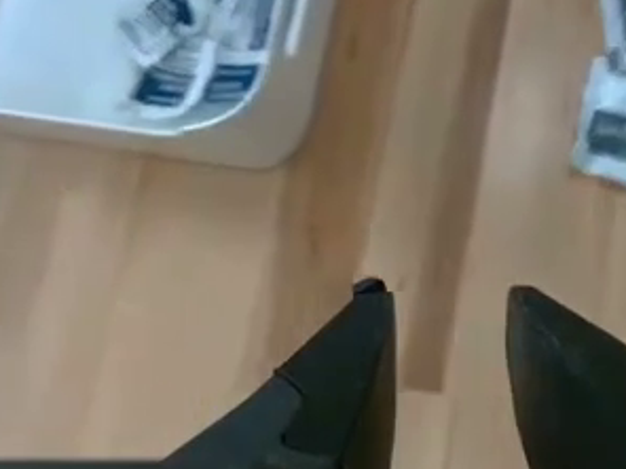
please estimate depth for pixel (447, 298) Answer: 28.7 cm
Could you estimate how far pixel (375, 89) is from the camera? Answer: 31.3 cm
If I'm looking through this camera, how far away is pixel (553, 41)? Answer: 29.5 cm
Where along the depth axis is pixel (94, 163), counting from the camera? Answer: 34.3 cm
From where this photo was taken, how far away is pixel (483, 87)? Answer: 30.0 cm
